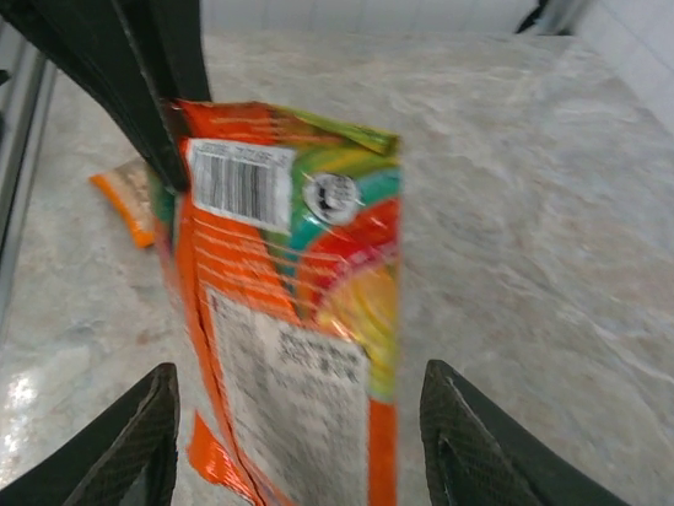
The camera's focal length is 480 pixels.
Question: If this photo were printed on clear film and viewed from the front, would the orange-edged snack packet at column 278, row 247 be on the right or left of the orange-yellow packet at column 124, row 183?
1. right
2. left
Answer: 1

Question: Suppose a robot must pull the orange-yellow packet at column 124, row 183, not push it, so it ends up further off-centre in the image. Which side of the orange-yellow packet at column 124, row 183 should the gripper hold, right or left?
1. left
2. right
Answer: 1

